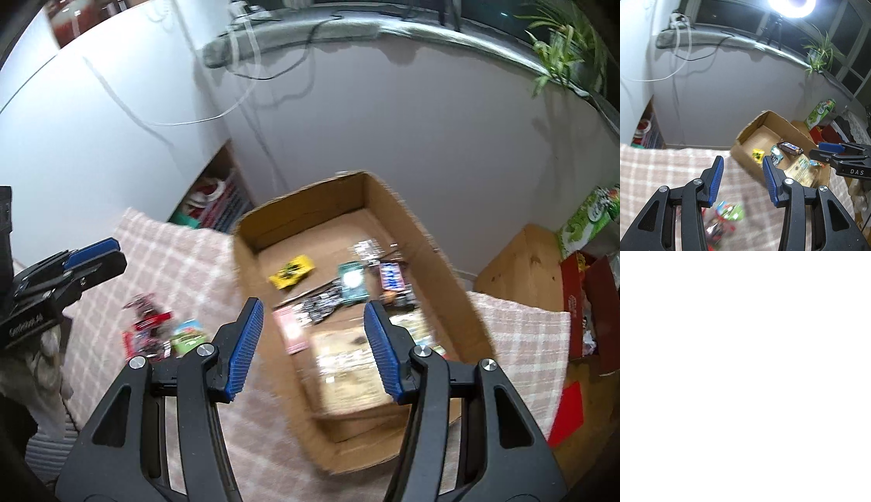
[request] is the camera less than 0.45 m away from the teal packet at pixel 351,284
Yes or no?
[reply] Yes
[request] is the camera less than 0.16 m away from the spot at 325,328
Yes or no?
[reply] No
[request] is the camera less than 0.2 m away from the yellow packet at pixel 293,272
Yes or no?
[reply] No
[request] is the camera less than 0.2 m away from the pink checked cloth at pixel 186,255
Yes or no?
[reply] No
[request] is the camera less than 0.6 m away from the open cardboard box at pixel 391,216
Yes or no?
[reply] Yes
